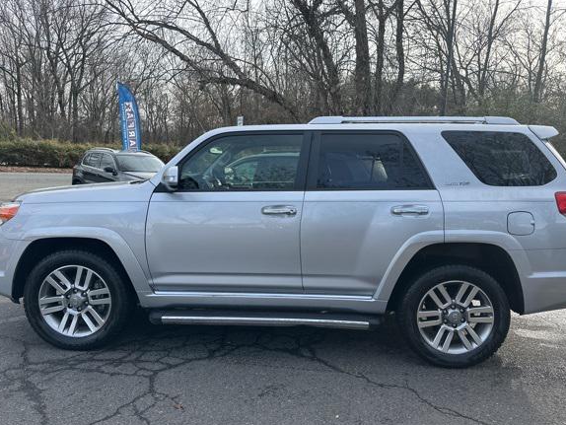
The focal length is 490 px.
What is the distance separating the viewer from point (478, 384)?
3454mm

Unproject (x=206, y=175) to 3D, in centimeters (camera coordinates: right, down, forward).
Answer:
(-61, -30, 393)

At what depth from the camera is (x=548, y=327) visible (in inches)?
184

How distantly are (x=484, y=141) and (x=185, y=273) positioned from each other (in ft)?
8.38

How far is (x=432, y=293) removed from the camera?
3699mm

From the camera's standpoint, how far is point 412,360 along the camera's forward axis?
152 inches

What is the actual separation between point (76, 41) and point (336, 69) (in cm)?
879

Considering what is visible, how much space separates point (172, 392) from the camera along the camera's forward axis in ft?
10.8

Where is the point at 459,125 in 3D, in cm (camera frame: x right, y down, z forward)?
(140, -69, 383)

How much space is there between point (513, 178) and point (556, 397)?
157cm

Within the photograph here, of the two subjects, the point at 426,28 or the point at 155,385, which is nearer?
the point at 155,385

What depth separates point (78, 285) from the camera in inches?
158

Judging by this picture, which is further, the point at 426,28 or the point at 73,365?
the point at 426,28

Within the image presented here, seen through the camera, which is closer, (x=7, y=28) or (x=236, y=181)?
(x=236, y=181)

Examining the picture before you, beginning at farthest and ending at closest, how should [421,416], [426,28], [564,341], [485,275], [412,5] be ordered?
1. [426,28]
2. [412,5]
3. [564,341]
4. [485,275]
5. [421,416]

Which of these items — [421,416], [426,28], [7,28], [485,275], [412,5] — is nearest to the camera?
[421,416]

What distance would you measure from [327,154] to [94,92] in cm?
4857

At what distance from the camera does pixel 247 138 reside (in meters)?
3.97

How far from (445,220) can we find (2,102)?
2056 inches

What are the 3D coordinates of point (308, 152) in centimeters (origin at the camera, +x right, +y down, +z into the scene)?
(20, -47, 384)

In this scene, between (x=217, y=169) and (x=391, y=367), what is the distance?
6.80 ft

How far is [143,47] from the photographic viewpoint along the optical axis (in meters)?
13.3

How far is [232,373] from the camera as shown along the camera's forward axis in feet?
11.8
